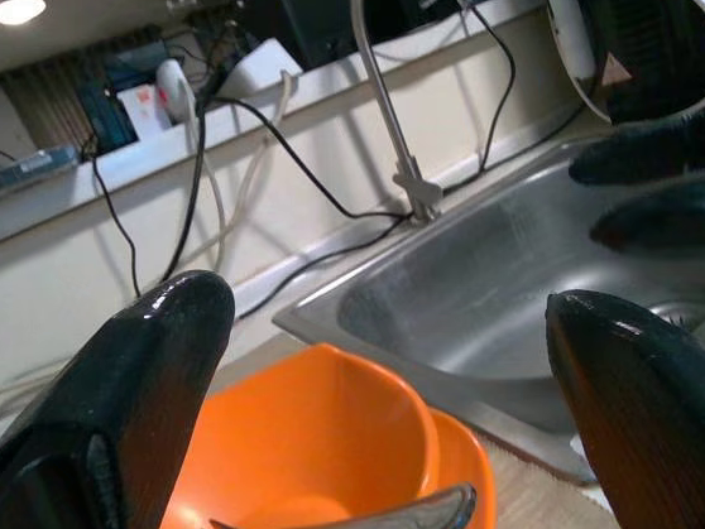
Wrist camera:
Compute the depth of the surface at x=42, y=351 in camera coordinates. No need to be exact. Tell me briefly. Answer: Roughly 0.56 m.
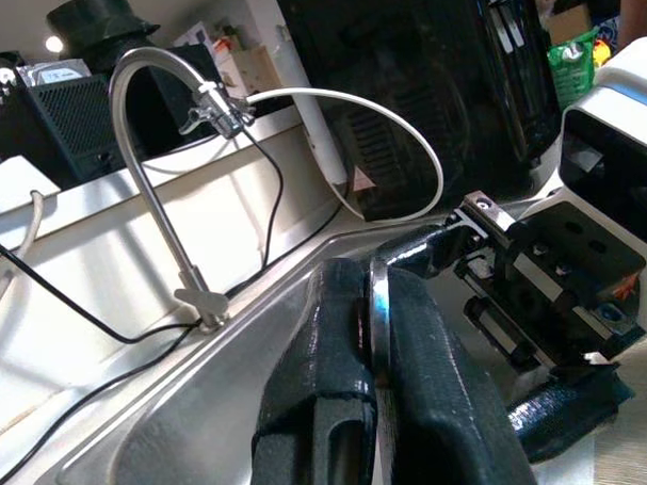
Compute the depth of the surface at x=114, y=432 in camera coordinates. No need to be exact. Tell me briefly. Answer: Roughly 0.44 m.
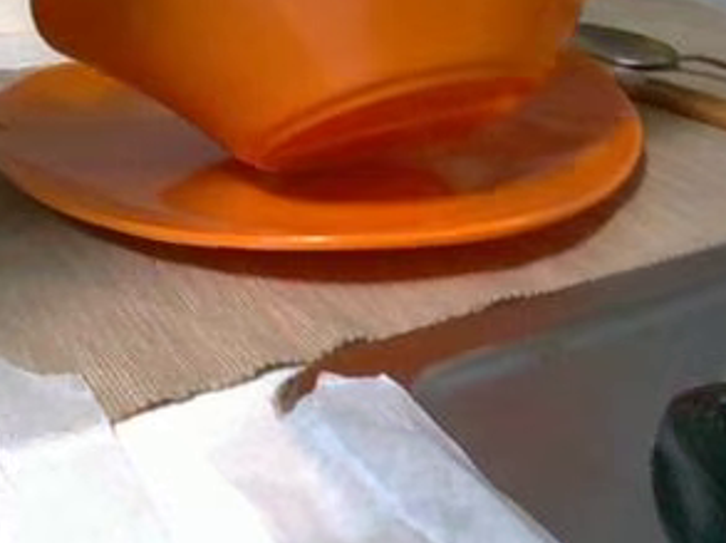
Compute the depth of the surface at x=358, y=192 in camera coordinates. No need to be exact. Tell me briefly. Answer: Roughly 0.29 m.
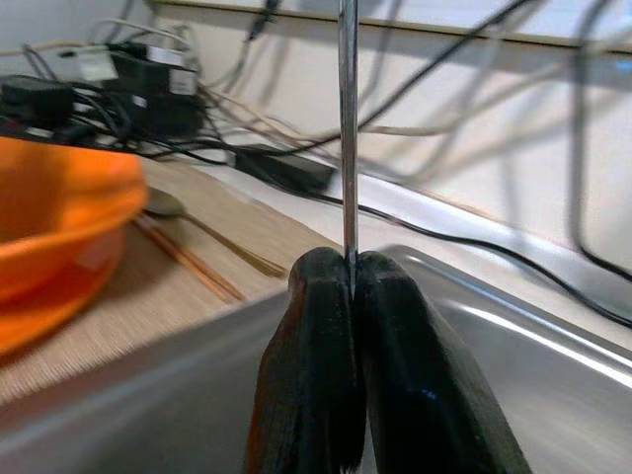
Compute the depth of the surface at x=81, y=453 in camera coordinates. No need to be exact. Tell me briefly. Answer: Roughly 0.16 m.
